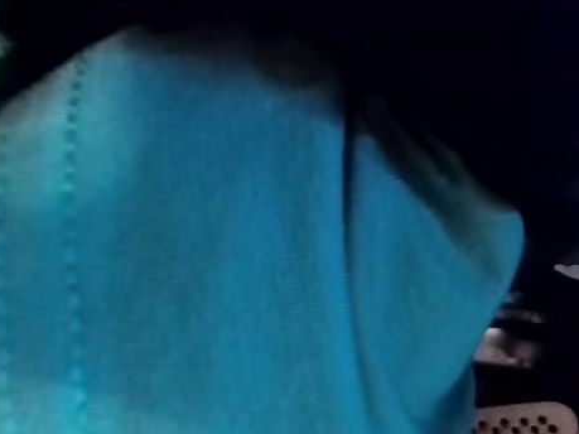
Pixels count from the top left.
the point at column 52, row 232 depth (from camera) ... 4.8 cm.
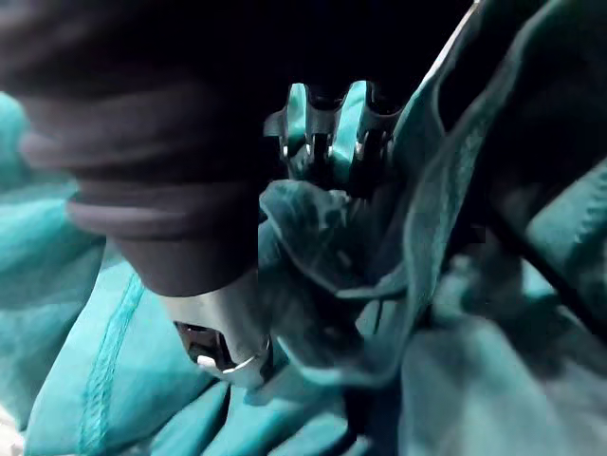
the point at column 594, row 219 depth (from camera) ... 6.1 cm.
